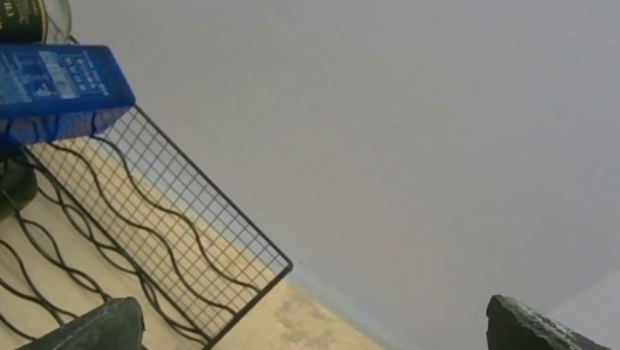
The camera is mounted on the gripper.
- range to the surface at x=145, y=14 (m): 0.64
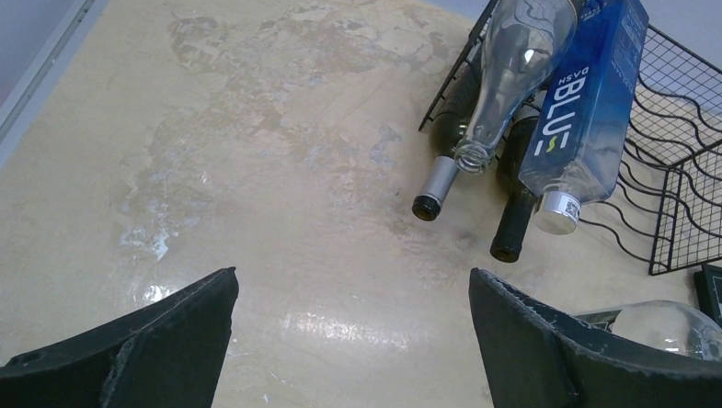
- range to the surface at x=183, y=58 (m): 0.46
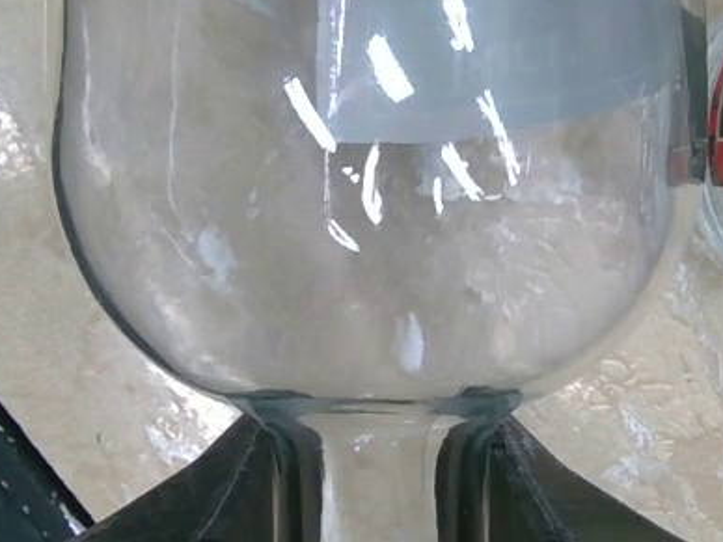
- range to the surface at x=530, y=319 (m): 0.14
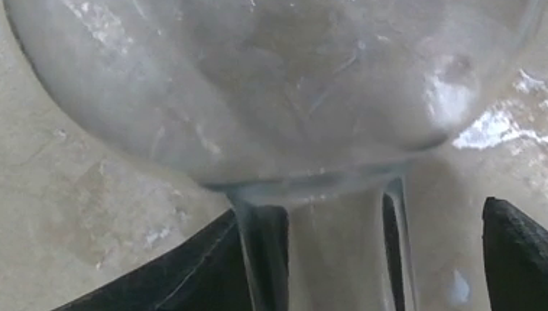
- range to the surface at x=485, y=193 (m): 0.16
